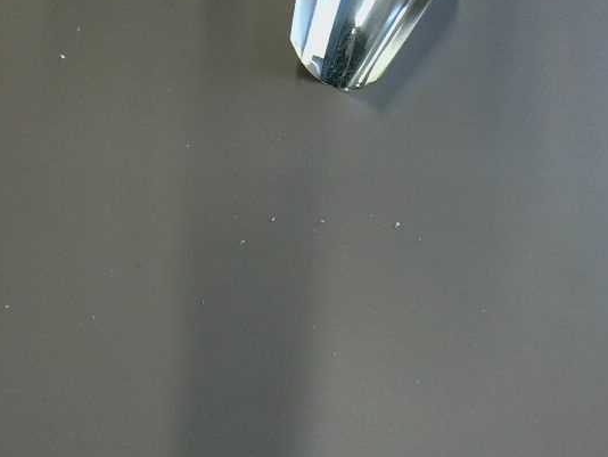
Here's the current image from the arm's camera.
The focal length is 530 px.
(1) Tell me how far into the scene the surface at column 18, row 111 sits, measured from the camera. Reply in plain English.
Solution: Approximately 40.4 cm.
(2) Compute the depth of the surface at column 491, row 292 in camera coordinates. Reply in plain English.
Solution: 35.0 cm from the camera.
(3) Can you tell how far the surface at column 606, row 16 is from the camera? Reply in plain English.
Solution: Maybe 34.3 cm.
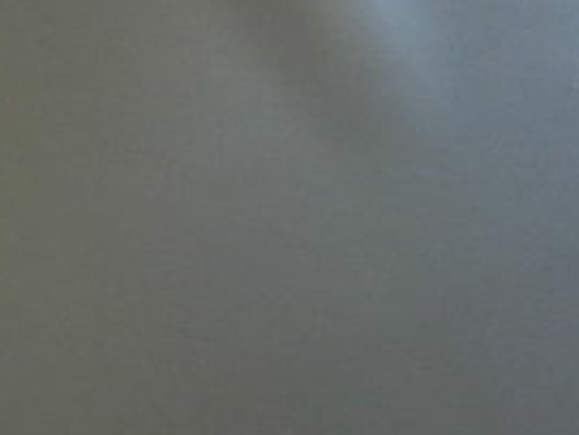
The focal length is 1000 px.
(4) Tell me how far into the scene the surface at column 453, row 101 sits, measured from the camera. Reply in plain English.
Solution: Approximately 45.5 cm.
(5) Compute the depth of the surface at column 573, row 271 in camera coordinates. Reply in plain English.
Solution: 43.9 cm from the camera.
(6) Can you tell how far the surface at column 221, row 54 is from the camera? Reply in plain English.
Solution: Maybe 43.6 cm.
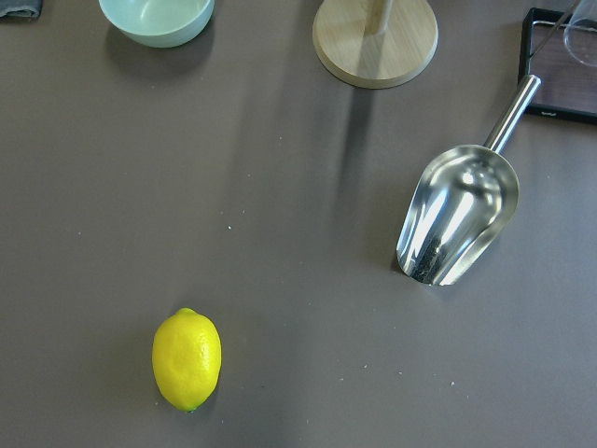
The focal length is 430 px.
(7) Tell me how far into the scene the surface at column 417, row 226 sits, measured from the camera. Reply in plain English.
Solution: Approximately 44.2 cm.
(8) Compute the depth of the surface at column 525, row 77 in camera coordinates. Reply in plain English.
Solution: 45.4 cm from the camera.
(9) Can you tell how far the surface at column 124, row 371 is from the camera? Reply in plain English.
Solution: Maybe 43.9 cm.
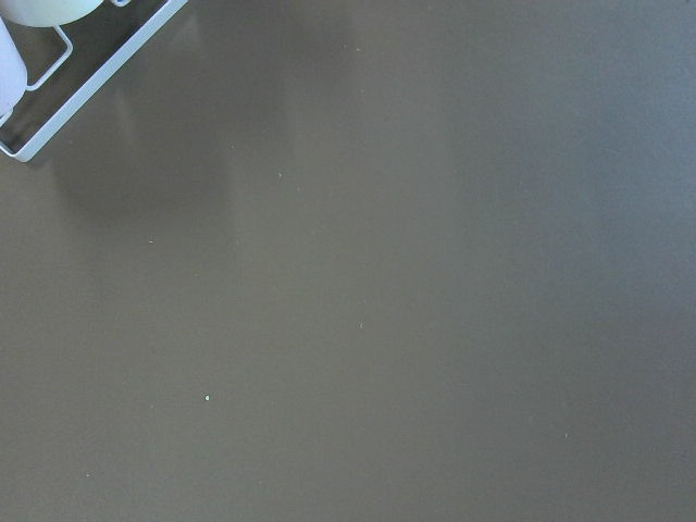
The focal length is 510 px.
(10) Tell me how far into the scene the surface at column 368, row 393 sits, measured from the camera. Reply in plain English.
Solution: Approximately 35.8 cm.
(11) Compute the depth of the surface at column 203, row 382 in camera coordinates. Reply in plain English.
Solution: 35.2 cm from the camera.
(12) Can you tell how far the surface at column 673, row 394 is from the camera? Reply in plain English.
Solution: Maybe 36.9 cm.
